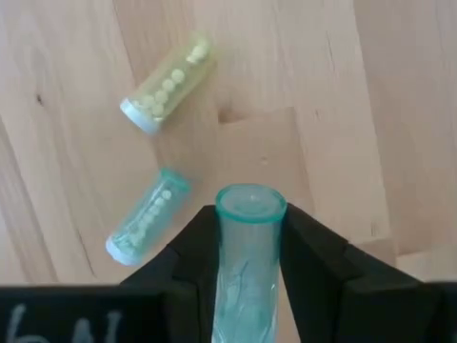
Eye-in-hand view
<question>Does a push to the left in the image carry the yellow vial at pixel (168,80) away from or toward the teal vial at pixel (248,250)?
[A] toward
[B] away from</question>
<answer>[B] away from</answer>
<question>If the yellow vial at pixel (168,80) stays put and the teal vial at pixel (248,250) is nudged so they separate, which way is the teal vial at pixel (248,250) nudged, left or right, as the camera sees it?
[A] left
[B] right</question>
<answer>[B] right</answer>
